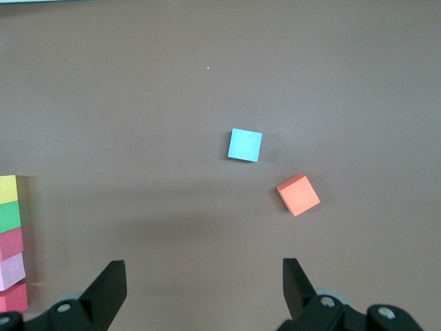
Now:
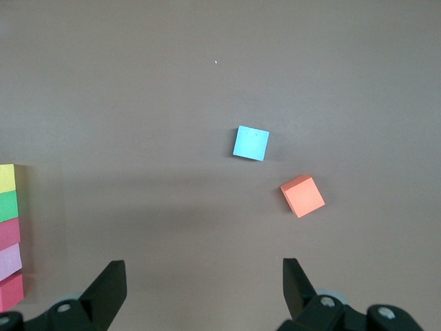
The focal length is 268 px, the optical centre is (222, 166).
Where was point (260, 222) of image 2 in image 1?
[258, 222]
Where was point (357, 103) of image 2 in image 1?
[347, 102]
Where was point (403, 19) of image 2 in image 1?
[387, 19]
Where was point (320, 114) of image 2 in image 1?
[312, 114]
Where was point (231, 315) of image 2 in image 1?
[233, 317]
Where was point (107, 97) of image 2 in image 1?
[104, 106]
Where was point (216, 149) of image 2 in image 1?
[211, 153]
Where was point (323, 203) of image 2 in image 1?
[318, 201]
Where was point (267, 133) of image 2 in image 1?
[260, 134]
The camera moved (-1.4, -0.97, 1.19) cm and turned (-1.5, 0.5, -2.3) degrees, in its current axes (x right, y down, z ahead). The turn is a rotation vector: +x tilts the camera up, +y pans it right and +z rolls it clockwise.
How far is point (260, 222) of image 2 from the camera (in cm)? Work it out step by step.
Match in image 1: (258, 222)
Lens distortion: small
Without the rotation = (258, 222) rotated by (1.5, -0.5, 2.3) degrees = (253, 216)
Shift in x = 253 - 260 = -7 px, too small to triangulate
Depth: about 59.9 cm
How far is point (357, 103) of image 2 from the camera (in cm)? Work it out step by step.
Match in image 1: (347, 102)
Lens distortion: small
Without the rotation = (347, 102) rotated by (1.5, -0.5, 2.3) degrees = (348, 100)
Shift in x = 348 - 357 = -9 px, too small to triangulate
Depth: about 57.4 cm
